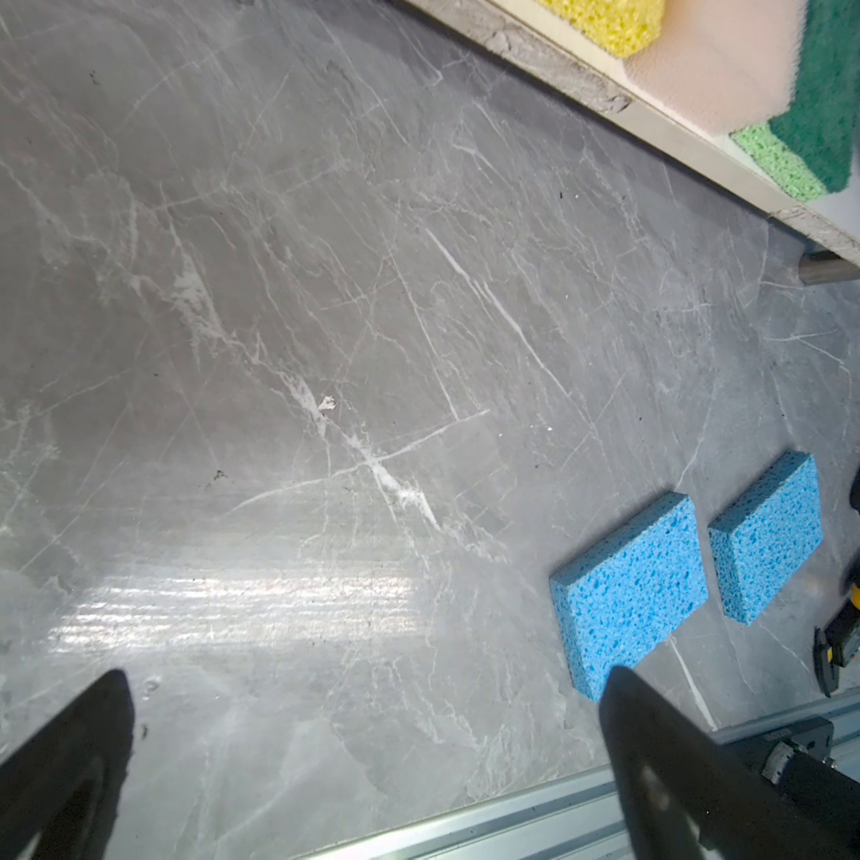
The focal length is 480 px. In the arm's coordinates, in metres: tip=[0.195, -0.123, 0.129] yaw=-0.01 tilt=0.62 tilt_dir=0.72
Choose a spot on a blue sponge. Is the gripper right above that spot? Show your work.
Blue sponge: pixel (631, 589)
Spot straight below the gripper: (238, 537)
Offset right in the picture ≈ 0.230 m
Offset up in the picture ≈ -0.060 m
Picture right, in the arm's axes = (cos(yaw), sin(yaw)) = (cos(-0.01), sin(-0.01)) = (1.000, -0.010)
Picture up, in the arm's axes = (-sin(yaw), cos(yaw)) = (0.010, 1.000)
Move = offset right × picture right + offset up × picture up = 0.230 × (1.000, -0.010) + (-0.060) × (0.010, 1.000) = (0.229, -0.062) m
Target = tip + move = (0.195, -0.123) + (0.229, -0.062) = (0.424, -0.185) m
Length of the move = √(0.229² + (-0.062)²) = 0.237 m
Lined up (within 0.02 m)? 0.237 ≥ 0.02, so no
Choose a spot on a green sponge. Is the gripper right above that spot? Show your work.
Green sponge: pixel (798, 145)
Spot straight below the gripper: (238, 537)
Offset right in the picture ≈ 0.226 m
Offset up in the picture ≈ 0.154 m
Picture right, in the arm's axes = (cos(yaw), sin(yaw)) = (cos(-0.01), sin(-0.01)) = (1.000, -0.010)
Picture up, in the arm's axes = (-sin(yaw), cos(yaw)) = (0.010, 1.000)
Move = offset right × picture right + offset up × picture up = 0.226 × (1.000, -0.010) + 0.154 × (0.010, 1.000) = (0.228, 0.152) m
Target = tip + move = (0.195, -0.123) + (0.228, 0.152) = (0.423, 0.029) m
Length of the move = √(0.228² + 0.152²) = 0.274 m
Lined up (within 0.02 m)? 0.274 ≥ 0.02, so no
